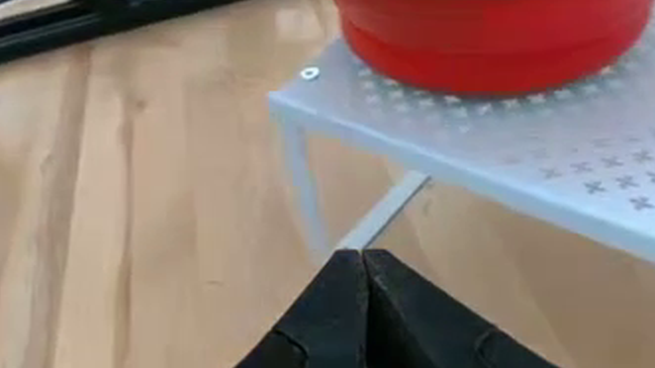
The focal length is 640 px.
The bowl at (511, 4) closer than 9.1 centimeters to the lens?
No
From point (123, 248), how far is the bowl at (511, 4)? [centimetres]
32.4 centimeters
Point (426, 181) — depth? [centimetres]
44.7 centimeters
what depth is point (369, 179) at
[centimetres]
45.9 centimeters
